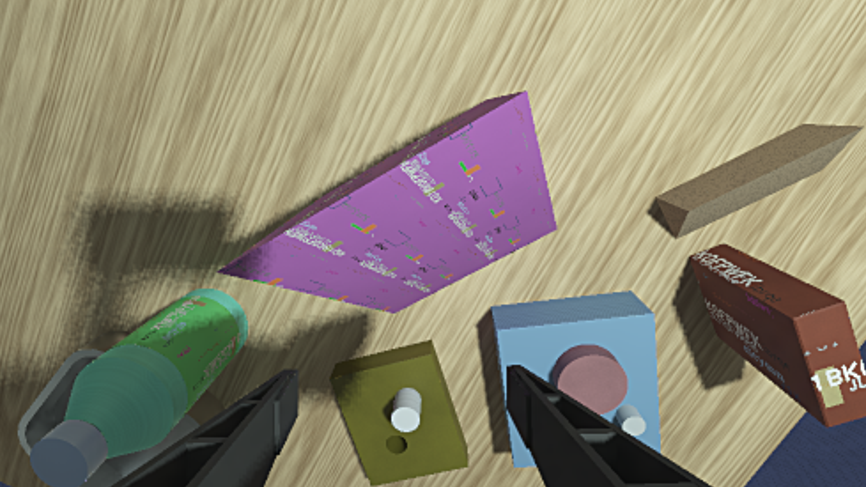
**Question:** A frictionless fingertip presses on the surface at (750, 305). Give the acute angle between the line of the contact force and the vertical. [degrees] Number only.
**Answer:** 90

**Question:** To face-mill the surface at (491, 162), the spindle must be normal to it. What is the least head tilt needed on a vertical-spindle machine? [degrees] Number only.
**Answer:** 55

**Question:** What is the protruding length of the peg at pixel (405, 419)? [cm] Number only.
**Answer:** 2

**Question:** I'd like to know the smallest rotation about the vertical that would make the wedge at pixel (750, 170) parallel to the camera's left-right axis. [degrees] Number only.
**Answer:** 29

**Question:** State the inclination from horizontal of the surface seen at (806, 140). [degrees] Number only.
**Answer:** 90

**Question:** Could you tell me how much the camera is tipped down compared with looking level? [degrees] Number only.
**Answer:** 72

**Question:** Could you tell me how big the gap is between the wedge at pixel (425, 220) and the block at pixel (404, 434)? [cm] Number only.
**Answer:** 3

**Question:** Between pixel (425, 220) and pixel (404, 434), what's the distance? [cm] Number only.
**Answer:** 21

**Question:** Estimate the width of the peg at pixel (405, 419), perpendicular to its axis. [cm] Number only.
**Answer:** 2

